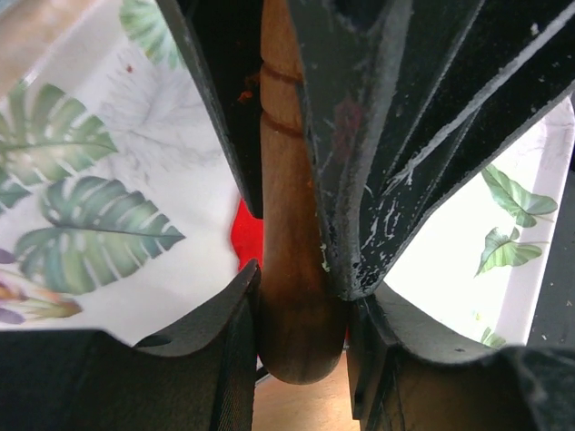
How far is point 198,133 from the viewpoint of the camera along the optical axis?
0.708 feet

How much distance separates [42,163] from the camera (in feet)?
0.627

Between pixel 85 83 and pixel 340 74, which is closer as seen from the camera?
pixel 340 74

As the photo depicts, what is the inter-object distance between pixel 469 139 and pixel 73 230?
0.177 meters

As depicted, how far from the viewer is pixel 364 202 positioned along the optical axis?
0.072 metres

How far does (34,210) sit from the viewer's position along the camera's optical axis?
18.6 centimetres

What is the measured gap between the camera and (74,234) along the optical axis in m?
0.188

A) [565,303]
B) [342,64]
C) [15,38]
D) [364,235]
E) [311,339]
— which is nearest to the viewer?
[342,64]

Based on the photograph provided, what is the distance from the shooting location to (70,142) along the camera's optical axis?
197 mm

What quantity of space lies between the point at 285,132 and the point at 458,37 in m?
0.036

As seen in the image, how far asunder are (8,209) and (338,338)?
0.528 feet

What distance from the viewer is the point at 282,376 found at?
0.119 m

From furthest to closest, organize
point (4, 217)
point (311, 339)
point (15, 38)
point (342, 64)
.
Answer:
point (15, 38), point (4, 217), point (311, 339), point (342, 64)

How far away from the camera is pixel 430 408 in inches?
2.17

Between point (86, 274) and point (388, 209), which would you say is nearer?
point (388, 209)

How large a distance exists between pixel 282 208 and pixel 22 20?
0.199 m

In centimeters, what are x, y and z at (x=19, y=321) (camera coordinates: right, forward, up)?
(-11.6, 17.5, -4.6)

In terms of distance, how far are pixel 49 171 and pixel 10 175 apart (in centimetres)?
1.6

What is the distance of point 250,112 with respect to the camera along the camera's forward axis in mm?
97

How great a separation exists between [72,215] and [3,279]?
0.125ft

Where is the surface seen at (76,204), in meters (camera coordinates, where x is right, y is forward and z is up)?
(-0.100, 0.192, 0.005)

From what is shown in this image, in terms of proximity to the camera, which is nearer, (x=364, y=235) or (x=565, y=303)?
(x=364, y=235)

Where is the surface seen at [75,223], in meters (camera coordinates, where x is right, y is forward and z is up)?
(-0.100, 0.190, -0.004)
